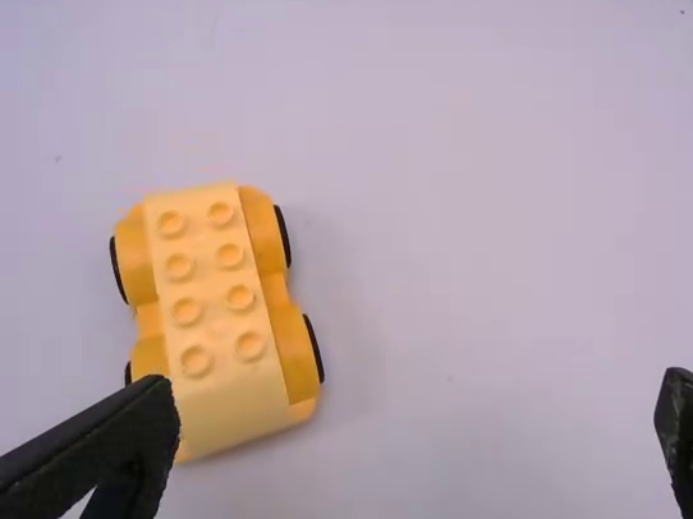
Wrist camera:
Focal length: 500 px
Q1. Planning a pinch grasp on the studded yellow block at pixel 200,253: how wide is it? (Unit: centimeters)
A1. 5.0 cm.

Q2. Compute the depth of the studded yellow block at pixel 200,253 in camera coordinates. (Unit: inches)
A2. 6.5 in.

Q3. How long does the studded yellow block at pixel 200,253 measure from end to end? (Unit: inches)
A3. 3.4 in.

